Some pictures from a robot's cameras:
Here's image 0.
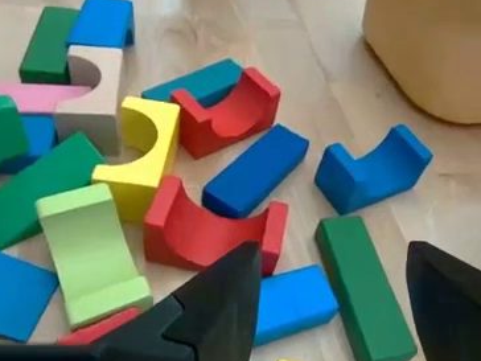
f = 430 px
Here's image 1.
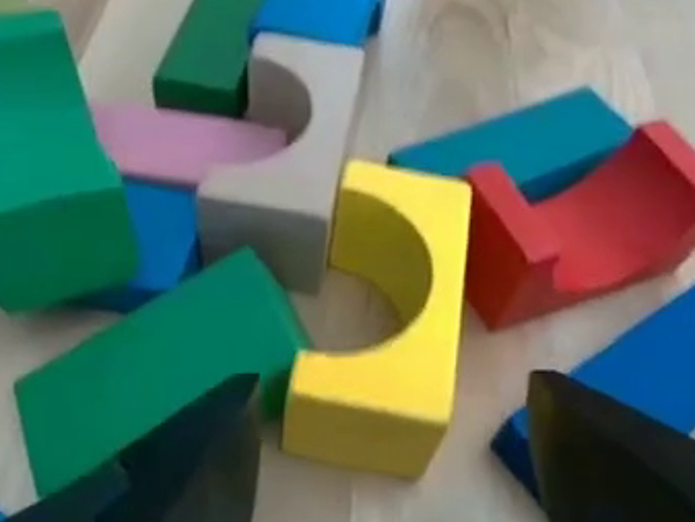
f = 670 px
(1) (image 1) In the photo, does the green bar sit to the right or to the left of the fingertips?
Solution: left
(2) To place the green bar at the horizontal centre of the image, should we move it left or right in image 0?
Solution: left
